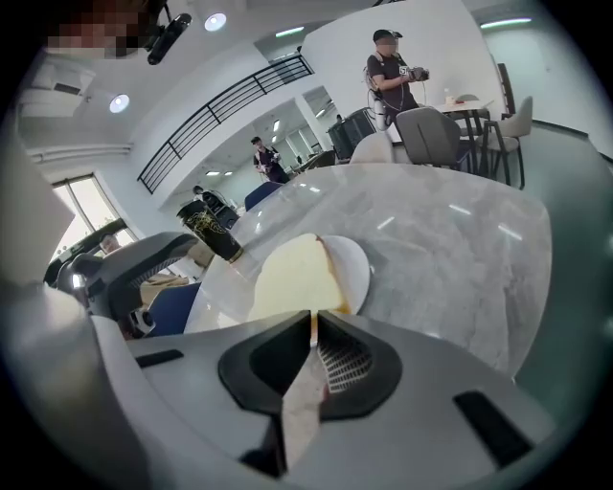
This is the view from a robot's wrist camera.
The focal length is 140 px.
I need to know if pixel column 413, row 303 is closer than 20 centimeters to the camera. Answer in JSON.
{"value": true}
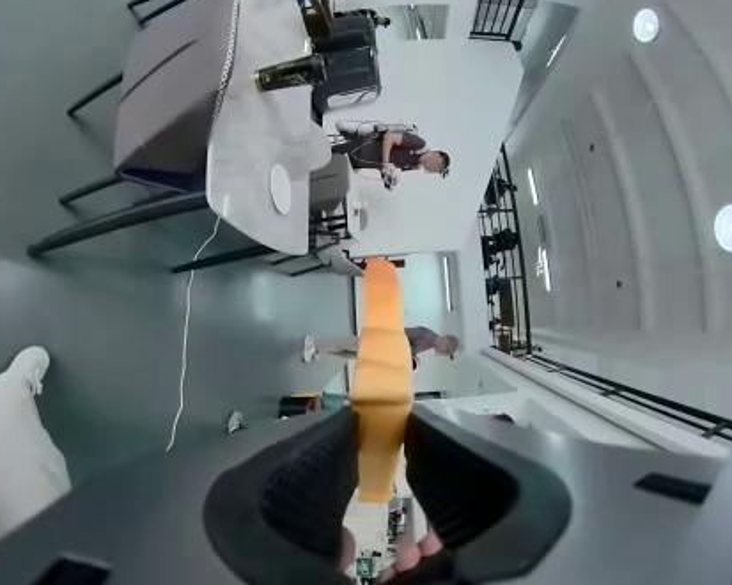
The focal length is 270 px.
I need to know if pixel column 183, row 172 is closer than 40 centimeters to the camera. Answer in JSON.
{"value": false}
